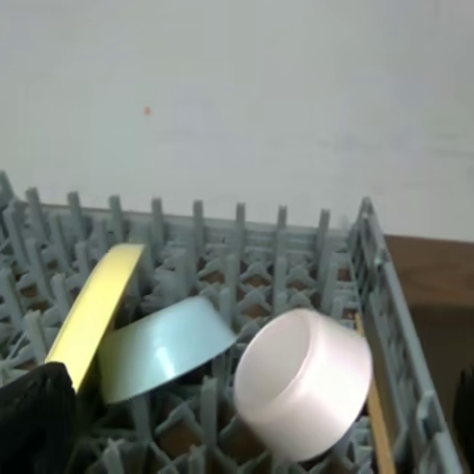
[INFO] width across the light blue bowl: 2.0 inches
[INFO] the light blue bowl end-to-end length: 4.0 inches
